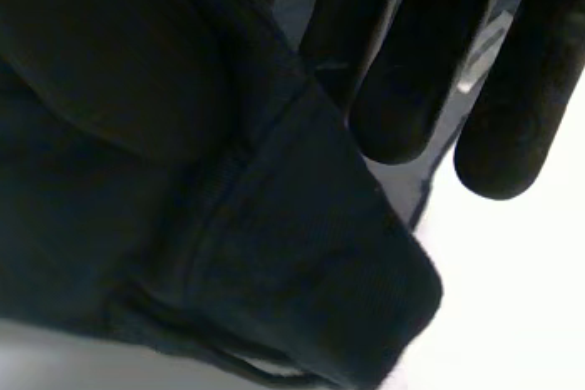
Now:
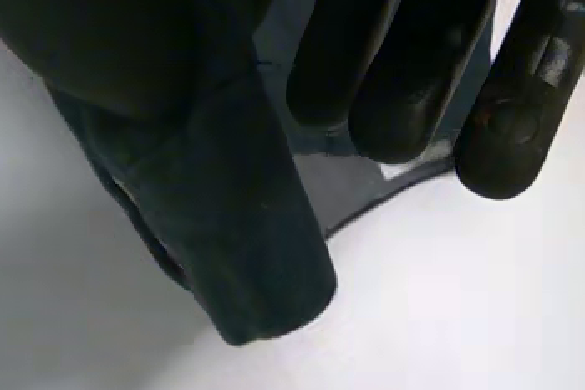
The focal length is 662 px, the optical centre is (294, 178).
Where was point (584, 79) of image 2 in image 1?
out of view
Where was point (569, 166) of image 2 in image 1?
out of view
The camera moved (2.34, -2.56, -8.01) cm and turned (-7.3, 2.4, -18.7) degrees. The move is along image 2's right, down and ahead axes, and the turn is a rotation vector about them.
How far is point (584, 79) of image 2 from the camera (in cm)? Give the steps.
Same point in image 1: out of view, so can't triangulate
Depth by eye: about 69.1 cm
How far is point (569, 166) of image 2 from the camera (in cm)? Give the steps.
Same point in image 1: out of view, so can't triangulate
Depth by eye: about 58.2 cm
